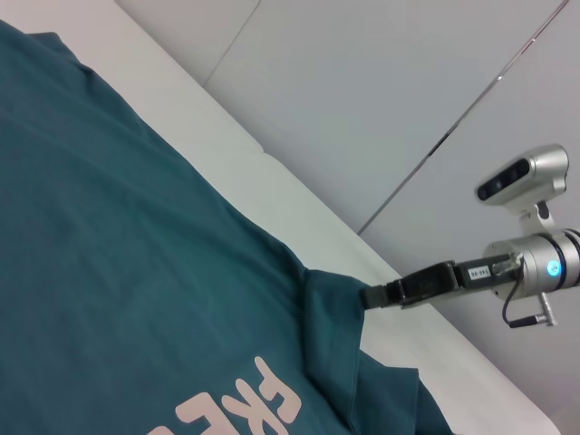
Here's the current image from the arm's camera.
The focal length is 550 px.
Q: Is the grey wall at x=381, y=91 out past 480 millimeters from the camera? True or false?
A: true
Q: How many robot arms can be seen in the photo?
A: There is one robot arm in view.
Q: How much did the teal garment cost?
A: Can't tell from the photo.
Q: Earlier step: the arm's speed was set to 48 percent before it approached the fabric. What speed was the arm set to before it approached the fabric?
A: The arm's speed was set to 48 percent.
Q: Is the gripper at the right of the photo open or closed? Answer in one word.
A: Closed
